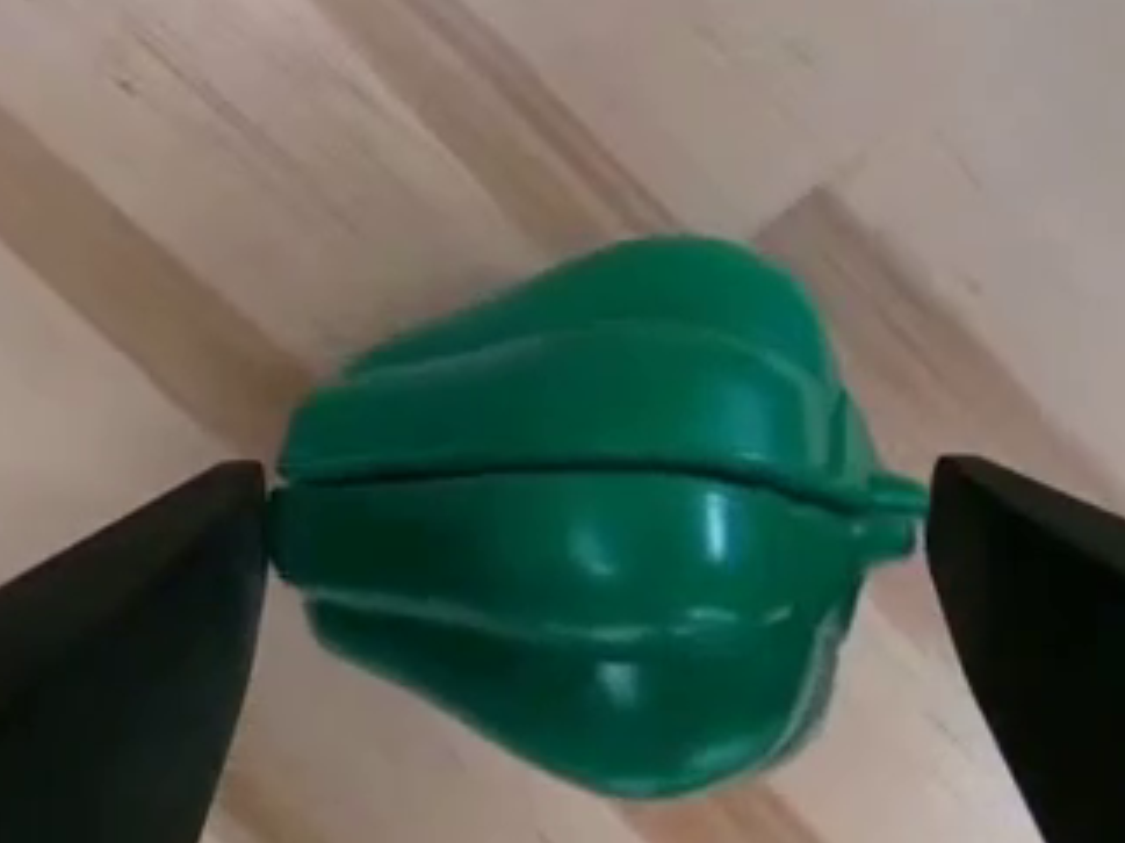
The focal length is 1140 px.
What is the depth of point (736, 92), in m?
0.11
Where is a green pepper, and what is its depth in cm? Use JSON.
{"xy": [583, 513], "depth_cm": 8.8}
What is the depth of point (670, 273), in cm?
10.3
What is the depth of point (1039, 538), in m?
0.09
